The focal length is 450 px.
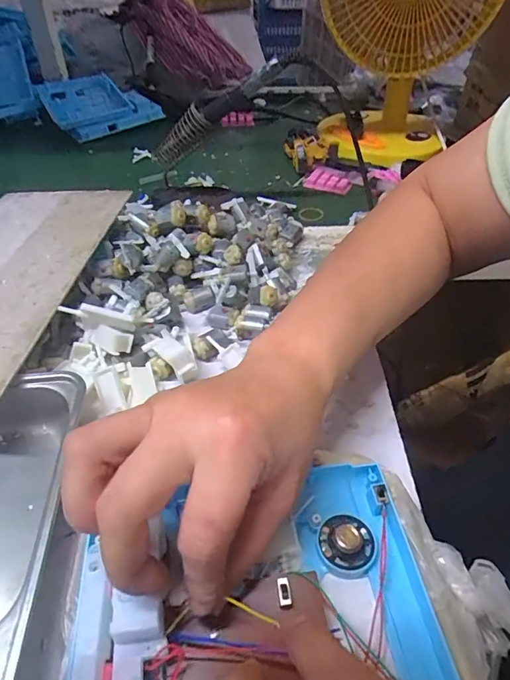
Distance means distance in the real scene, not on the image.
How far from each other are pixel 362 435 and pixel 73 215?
1.167 ft

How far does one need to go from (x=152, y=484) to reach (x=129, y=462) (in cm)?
1.3

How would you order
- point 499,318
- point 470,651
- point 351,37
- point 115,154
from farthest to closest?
point 115,154
point 499,318
point 351,37
point 470,651

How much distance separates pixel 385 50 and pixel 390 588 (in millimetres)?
607

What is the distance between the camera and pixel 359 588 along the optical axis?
226 millimetres

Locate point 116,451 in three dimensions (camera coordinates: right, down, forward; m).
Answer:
(-0.056, 0.045, 0.182)

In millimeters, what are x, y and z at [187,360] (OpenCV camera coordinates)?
(-52, 16, 346)

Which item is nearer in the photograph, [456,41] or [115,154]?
[456,41]

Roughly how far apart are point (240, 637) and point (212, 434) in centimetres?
10.1

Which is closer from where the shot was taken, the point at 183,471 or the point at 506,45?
the point at 183,471

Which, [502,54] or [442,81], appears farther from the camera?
[442,81]

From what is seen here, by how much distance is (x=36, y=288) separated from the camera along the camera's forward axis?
372 mm

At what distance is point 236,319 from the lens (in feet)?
1.307

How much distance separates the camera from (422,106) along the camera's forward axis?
772mm

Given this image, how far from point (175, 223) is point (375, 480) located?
30.7 cm

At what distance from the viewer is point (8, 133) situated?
2.606 ft

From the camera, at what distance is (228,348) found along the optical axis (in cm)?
36.8

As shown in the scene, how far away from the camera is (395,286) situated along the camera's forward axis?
301mm

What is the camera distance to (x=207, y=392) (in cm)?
19.7

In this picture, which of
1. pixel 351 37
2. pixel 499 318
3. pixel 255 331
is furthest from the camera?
pixel 499 318

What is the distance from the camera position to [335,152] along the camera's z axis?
2.003ft

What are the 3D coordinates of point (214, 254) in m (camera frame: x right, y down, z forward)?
(-0.039, -0.082, 0.433)
